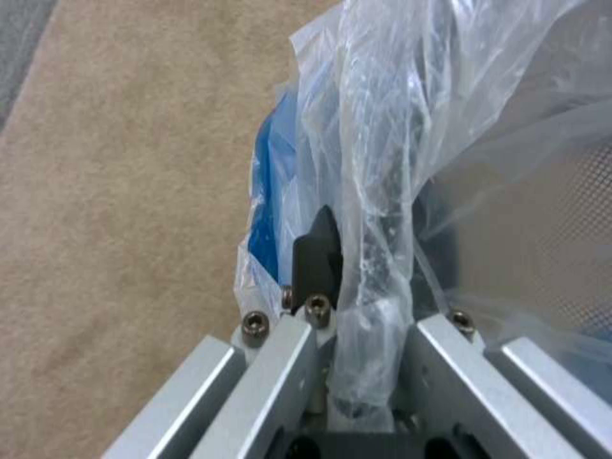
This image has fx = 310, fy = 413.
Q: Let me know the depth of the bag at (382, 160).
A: Approximately 0.100m.
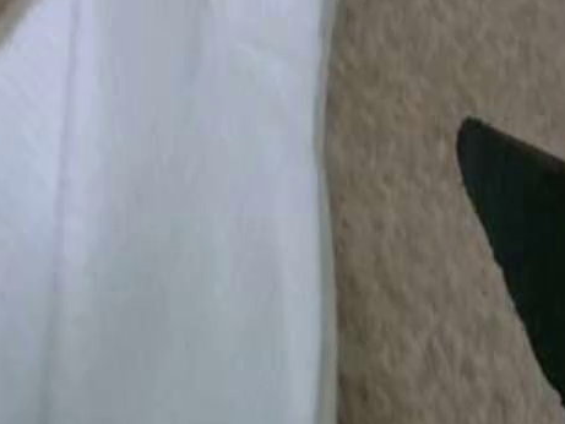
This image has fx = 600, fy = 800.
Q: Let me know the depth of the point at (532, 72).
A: Approximately 0.283m.
